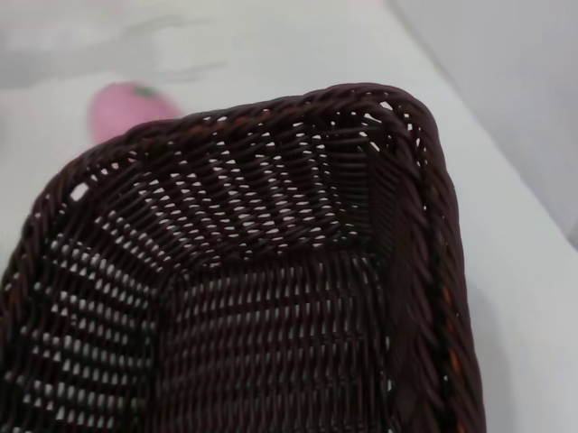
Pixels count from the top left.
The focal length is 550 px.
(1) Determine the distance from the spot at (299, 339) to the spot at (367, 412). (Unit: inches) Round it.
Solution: 2 inches
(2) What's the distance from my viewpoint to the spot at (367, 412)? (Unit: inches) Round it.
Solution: 12 inches
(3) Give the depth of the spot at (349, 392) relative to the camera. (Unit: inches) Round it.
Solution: 13 inches
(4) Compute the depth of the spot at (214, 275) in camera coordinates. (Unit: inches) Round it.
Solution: 15 inches
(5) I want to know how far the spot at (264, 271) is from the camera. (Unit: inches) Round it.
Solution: 15 inches
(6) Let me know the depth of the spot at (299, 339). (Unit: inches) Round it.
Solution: 13 inches
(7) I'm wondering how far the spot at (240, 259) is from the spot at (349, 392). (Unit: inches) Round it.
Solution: 5 inches
